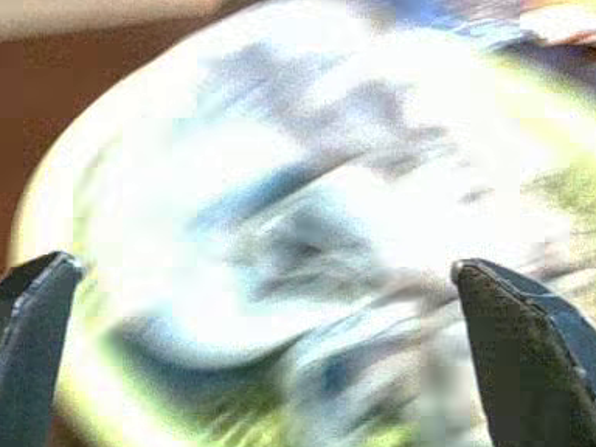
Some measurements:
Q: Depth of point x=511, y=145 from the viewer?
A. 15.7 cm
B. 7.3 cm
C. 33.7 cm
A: C. 33.7 cm
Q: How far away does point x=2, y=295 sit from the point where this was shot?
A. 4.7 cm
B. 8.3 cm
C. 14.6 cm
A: B. 8.3 cm
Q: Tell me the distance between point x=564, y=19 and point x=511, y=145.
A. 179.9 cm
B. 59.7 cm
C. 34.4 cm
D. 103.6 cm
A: C. 34.4 cm
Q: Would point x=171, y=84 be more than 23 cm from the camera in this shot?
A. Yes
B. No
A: A. Yes
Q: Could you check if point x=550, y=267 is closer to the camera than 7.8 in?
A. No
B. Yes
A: A. No
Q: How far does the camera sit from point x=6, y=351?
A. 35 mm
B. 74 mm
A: B. 74 mm
